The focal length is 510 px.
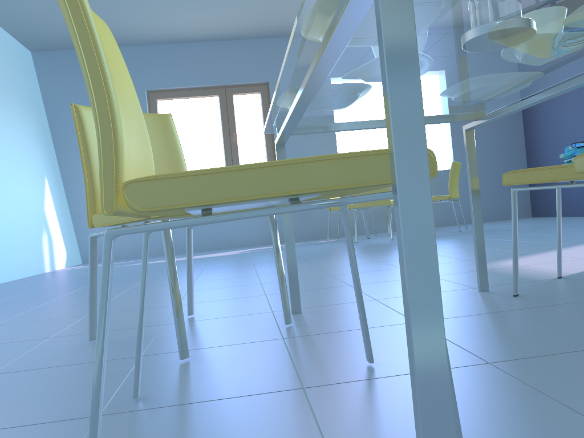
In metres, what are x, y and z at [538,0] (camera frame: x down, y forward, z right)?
(-0.31, 0.71, 0.35)

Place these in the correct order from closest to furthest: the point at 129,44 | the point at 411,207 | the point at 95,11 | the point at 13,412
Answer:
the point at 411,207, the point at 13,412, the point at 95,11, the point at 129,44

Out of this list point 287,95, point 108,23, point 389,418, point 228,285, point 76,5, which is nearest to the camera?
point 76,5

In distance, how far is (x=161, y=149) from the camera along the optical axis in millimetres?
1641

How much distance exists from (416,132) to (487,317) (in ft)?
3.24

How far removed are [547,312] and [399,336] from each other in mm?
414

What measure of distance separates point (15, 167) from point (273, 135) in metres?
2.86

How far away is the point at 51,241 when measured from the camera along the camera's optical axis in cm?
510

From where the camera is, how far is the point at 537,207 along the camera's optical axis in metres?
6.37

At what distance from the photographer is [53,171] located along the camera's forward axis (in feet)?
18.6

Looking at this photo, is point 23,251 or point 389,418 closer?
point 389,418

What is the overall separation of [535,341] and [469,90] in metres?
0.62

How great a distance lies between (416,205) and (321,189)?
18cm

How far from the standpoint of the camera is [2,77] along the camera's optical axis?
4.84 meters

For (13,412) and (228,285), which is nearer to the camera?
(13,412)

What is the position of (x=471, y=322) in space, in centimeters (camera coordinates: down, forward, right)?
(26, 127, 45)

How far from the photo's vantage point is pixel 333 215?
20.4ft

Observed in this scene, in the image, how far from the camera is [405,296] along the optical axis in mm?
459

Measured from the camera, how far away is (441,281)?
198 centimetres

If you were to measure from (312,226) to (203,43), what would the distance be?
8.41ft

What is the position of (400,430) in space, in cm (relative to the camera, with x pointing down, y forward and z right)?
(29, 70, 15)

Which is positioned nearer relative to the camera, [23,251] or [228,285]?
[228,285]

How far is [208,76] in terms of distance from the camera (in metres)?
6.07
